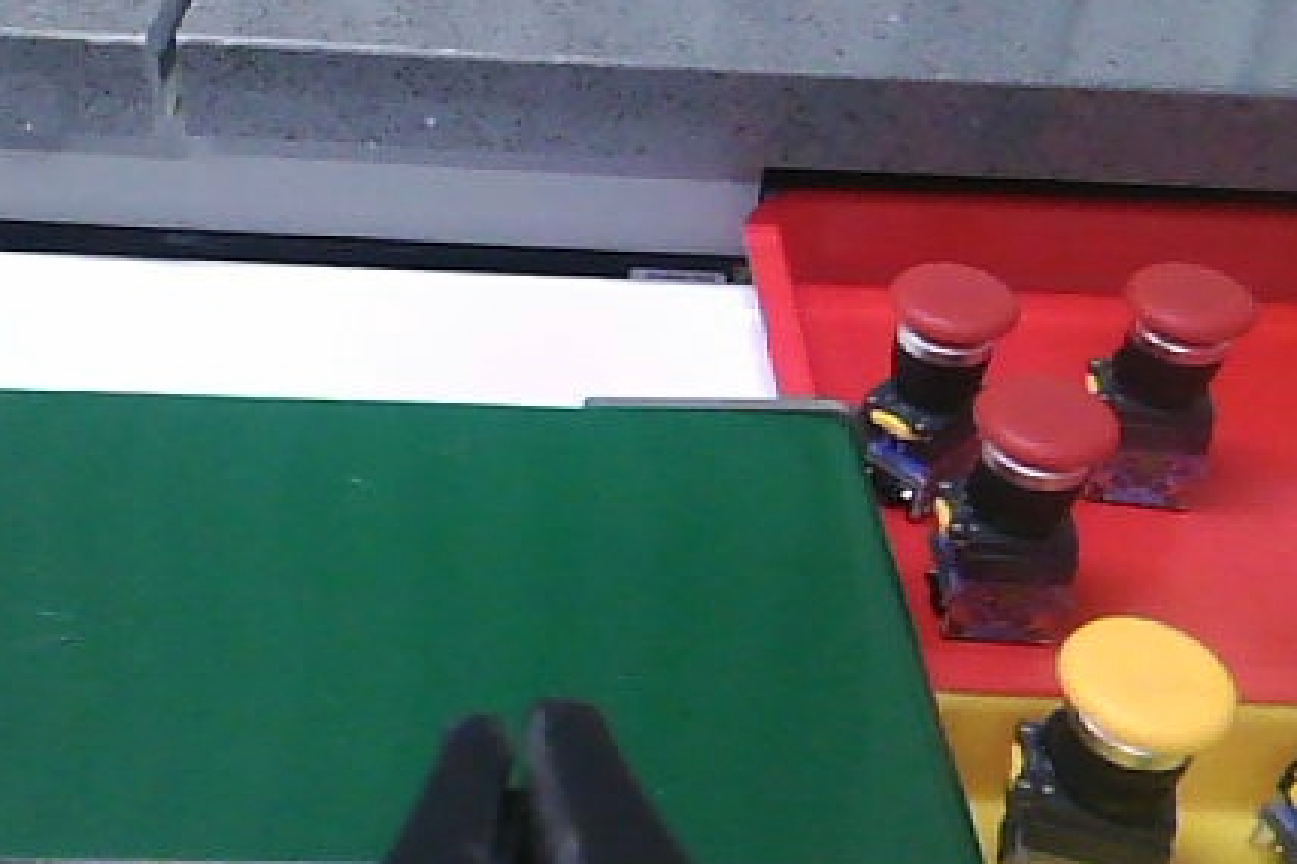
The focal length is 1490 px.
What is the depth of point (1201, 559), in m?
0.473
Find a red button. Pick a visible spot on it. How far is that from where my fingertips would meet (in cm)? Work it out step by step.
Where the fingertips would meet: at (550, 829), depth ~ 11.7 cm
Red button: at (956, 304), depth ~ 44.7 cm
Ahead = object depth - fingertip depth = 44.7 - 11.7 = 33.0 cm
Right of the fingertips ~ 13.0 cm
Down from the fingertips ~ -6.6 cm
Total distance = sqrt(ahead**2 + right**2 + down**2) = sqrt(33.0**2 + 13.0**2 + (-6.6)**2) = 36.1 cm
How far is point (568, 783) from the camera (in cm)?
9.8
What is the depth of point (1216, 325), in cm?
44.5
